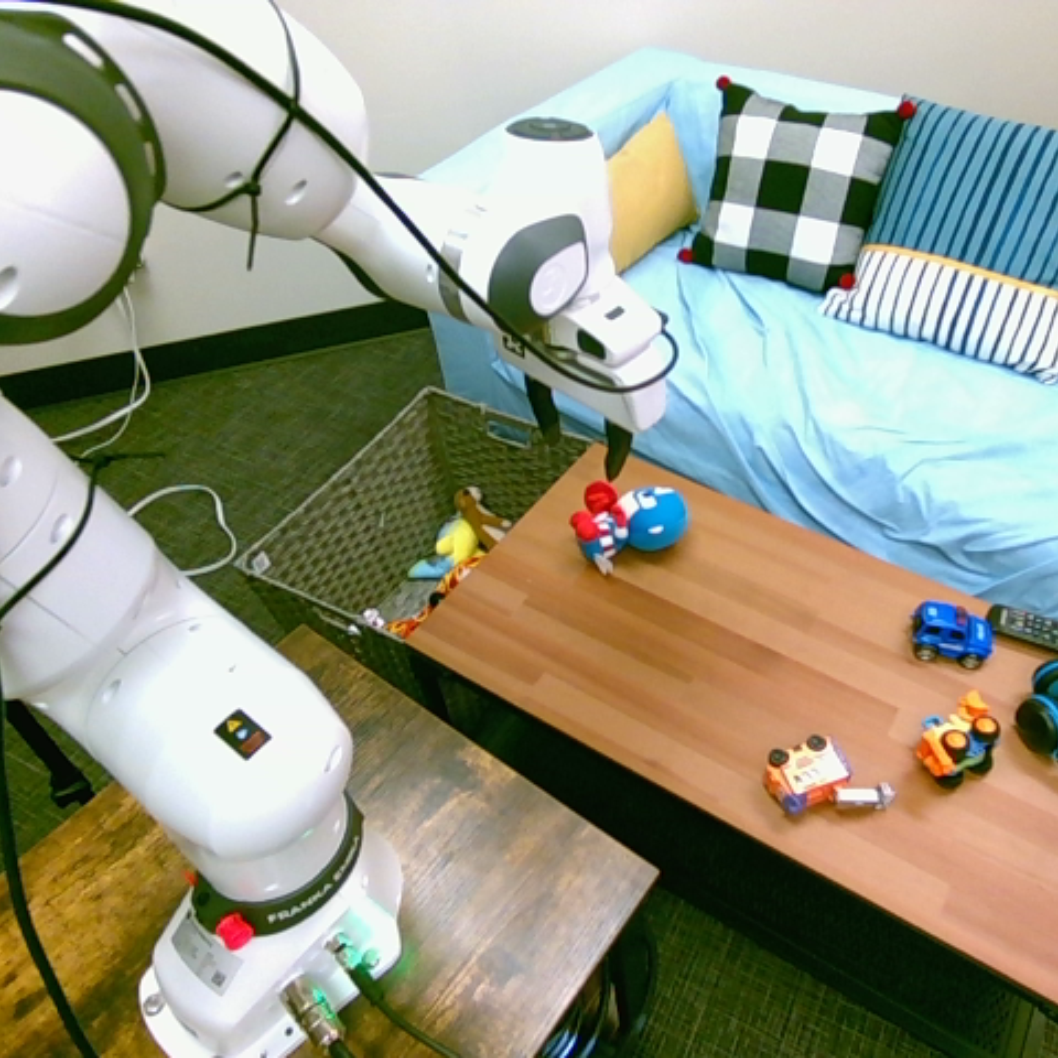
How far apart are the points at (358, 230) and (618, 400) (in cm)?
36.9
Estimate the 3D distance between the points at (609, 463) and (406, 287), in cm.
29.5
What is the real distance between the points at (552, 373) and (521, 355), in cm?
4.4
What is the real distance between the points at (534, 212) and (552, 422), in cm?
30.9
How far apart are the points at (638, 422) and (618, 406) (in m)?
0.026
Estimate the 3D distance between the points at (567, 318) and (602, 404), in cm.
14.6
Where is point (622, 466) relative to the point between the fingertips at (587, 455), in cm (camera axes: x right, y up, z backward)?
3.8, -1.4, 2.7
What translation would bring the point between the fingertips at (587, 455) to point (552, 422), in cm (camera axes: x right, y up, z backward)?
-3.7, 3.5, 0.8
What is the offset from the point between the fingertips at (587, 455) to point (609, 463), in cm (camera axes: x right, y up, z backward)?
2.5, -1.3, 4.3
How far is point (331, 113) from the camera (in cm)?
42.5
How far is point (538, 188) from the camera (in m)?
0.650
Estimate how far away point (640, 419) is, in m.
0.794
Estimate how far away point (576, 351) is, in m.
0.767
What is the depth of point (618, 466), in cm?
90.2
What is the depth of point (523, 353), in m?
0.864
